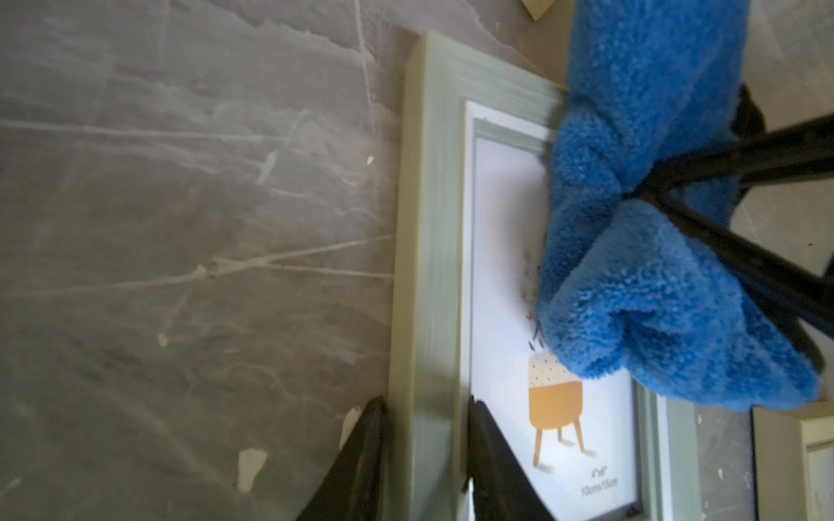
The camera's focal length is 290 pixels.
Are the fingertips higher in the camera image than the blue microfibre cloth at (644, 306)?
no
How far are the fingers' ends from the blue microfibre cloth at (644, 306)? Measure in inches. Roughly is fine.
3 inches
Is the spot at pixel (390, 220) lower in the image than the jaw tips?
no
